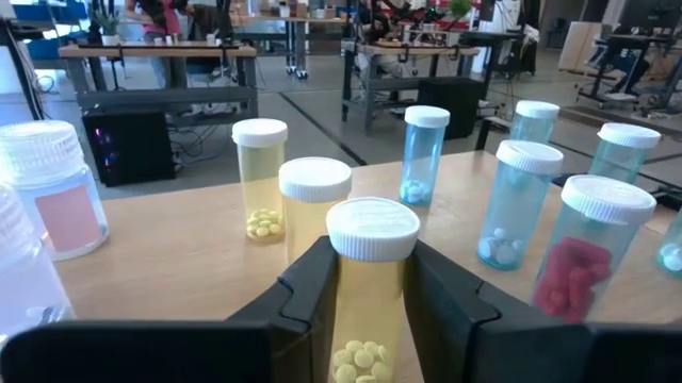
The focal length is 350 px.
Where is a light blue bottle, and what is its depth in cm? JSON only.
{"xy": [427, 118], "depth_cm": 20.9}
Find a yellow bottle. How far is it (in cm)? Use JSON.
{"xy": [373, 225], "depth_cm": 9.8}
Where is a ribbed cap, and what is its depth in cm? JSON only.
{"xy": [604, 198], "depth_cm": 11.9}
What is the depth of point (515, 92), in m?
4.928
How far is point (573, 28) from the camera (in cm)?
506.1
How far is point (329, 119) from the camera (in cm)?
393.6
